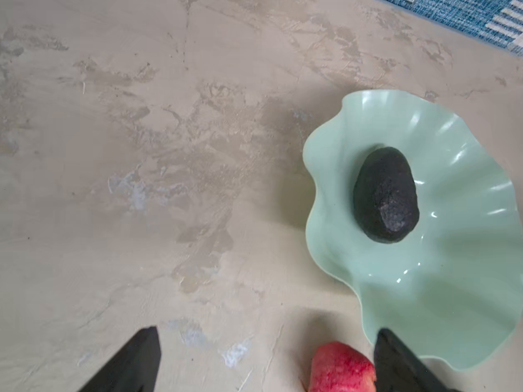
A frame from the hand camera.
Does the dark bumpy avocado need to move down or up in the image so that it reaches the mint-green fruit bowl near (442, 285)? Down.
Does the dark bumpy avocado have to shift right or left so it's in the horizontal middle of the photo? Left.
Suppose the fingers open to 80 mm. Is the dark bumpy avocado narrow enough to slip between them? Yes.
